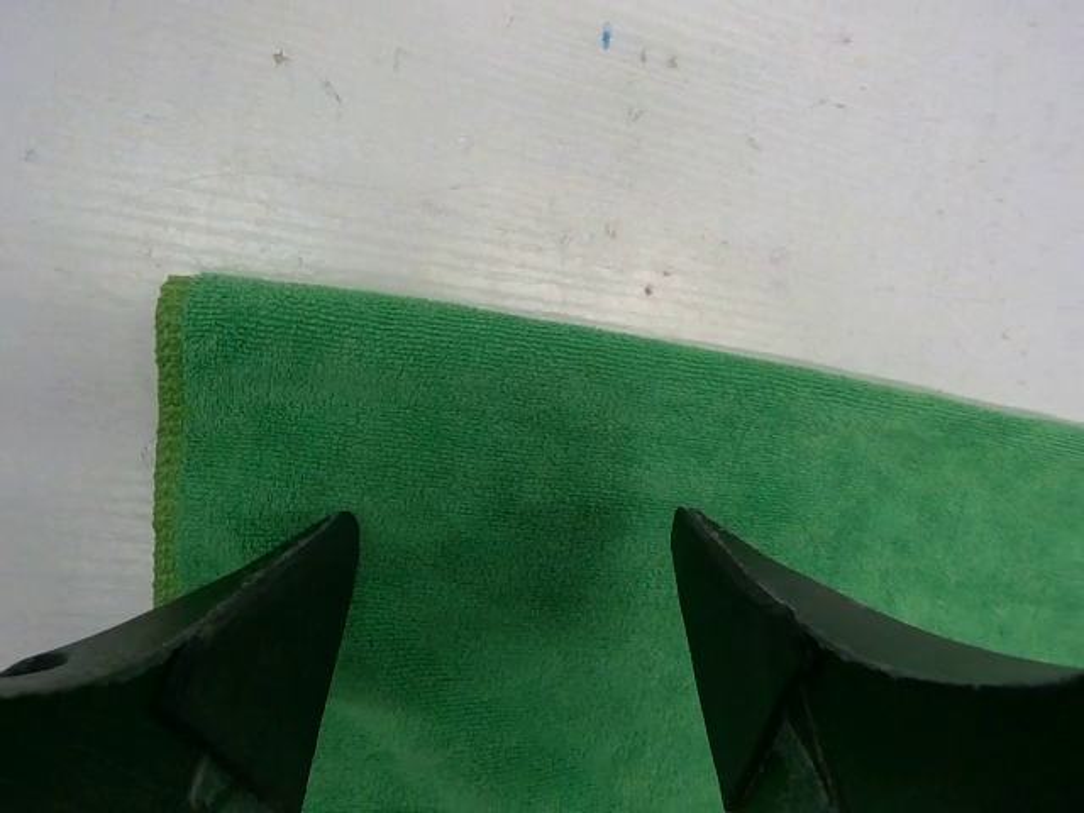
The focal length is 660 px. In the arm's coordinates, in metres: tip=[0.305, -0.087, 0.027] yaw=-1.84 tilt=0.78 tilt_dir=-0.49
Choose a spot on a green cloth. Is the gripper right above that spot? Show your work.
Green cloth: pixel (514, 458)
Where the gripper would land: (507, 507)
Gap right in the image ~ 0.002 m
Gap up in the image ~ 0.012 m
Image right, in the arm's axes = (cos(yaw), sin(yaw)) = (cos(-1.84), sin(-1.84)) = (-0.266, -0.964)
Image up, in the arm's axes = (-sin(yaw), cos(yaw)) = (0.964, -0.266)
Move = gap right * image right + gap up * image up = 0.002 * (-0.266, -0.964) + 0.012 * (0.964, -0.266) = (0.011, -0.005) m
New position = tip + move = (0.305, -0.087) + (0.011, -0.005) = (0.316, -0.092) m
Distance to move = sqrt(0.011**2 + (-0.005)**2) = 0.012 m
Lined up (within 0.02 m)? 0.012 < 0.02, so yes
